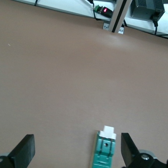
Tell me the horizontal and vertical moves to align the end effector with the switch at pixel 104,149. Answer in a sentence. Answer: For the TCP to aim directly at the switch at pixel 104,149, the required in-plane correction is 48 mm right and 105 mm down.
